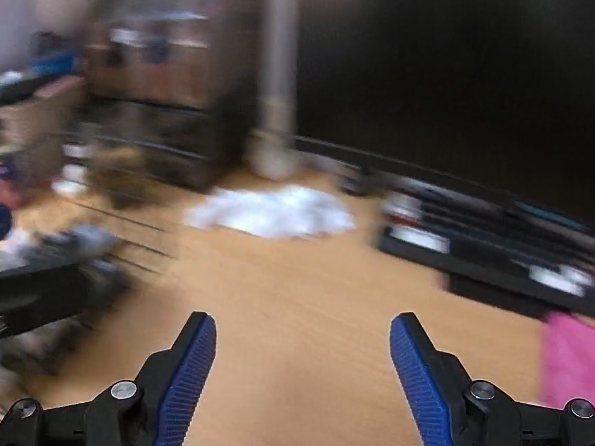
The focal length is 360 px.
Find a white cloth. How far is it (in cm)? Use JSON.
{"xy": [291, 211], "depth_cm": 39.1}
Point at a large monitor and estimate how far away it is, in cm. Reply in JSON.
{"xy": [509, 26], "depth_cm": 21.1}
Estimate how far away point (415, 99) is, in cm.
28.1
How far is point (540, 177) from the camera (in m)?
0.262
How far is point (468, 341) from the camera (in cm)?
28.8
